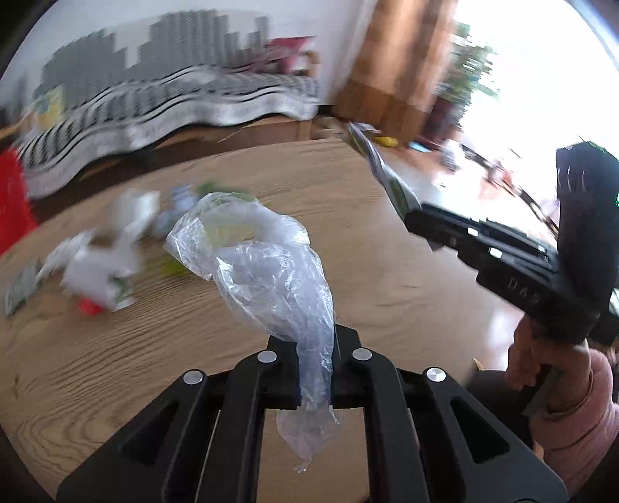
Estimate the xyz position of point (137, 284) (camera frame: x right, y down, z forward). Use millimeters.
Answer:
(-196, 39, 216)

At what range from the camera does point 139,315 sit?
0.638ft

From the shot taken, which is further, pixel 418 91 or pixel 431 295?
pixel 418 91

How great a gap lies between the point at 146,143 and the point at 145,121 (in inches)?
3.43

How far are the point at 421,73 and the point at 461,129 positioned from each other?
3.816 ft

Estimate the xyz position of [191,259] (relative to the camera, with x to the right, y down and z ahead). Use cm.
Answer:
(-5.6, 0.5, 10.3)

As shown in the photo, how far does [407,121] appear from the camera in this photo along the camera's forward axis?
65.86 inches

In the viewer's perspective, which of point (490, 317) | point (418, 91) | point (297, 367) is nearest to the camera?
point (297, 367)

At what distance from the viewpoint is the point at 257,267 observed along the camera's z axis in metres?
0.10

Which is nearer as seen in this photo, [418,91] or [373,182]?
[373,182]

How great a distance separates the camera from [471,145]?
226.3 centimetres

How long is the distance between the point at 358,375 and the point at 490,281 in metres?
0.09

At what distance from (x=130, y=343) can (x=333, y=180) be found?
396 mm

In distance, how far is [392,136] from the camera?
185.5cm

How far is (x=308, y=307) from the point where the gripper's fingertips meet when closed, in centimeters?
4.0

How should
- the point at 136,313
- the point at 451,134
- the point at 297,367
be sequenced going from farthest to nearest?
the point at 451,134, the point at 136,313, the point at 297,367

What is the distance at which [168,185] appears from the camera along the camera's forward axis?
33.1cm

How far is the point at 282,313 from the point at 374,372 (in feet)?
0.13

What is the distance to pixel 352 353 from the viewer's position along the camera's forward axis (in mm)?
78

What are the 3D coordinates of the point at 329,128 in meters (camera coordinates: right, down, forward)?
(0.156, -0.984, 1.747)

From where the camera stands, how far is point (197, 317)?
0.21m

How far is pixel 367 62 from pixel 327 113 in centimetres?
67.1

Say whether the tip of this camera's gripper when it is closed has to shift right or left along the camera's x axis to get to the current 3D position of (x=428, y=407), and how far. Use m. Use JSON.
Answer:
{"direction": "right", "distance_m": 0.036}

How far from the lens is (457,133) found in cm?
210.4

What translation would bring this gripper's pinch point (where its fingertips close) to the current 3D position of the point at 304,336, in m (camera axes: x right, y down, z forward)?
(-0.002, -0.002, -0.045)

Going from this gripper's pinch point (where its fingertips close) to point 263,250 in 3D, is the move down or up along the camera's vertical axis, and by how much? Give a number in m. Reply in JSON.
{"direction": "up", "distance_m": 0.035}

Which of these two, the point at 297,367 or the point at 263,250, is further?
the point at 263,250
